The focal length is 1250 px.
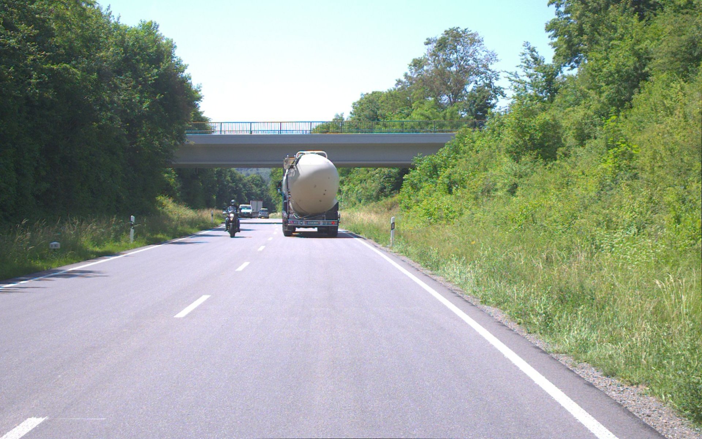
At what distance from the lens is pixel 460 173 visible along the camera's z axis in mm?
73540

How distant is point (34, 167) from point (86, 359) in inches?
1359

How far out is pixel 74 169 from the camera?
2059 inches

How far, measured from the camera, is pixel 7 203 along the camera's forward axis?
138ft

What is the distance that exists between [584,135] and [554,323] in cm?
4113

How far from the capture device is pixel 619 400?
9965 mm

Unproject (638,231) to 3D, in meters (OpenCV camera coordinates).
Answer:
(6.85, 0.38, 29.60)

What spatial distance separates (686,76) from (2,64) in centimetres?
2707

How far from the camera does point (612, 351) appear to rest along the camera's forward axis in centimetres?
1273

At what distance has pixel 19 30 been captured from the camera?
124 feet

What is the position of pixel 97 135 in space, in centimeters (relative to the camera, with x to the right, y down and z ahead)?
(-1046, -327, 5213)

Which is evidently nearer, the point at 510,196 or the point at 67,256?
the point at 67,256

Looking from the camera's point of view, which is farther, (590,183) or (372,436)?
(590,183)

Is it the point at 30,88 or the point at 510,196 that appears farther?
the point at 510,196

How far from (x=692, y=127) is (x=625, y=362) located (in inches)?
1023

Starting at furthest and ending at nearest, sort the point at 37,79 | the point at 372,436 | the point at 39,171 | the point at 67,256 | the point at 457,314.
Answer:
the point at 39,171
the point at 37,79
the point at 67,256
the point at 457,314
the point at 372,436

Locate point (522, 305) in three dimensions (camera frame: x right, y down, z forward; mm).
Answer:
(2581, 1333, 18586)

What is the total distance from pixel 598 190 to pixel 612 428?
94.7ft

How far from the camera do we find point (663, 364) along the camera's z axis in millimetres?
11193

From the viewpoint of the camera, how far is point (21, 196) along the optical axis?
141ft

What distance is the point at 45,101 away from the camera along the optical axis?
4877 cm

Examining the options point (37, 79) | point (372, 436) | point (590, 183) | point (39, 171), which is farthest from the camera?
point (39, 171)

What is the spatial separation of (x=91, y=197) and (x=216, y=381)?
153 feet
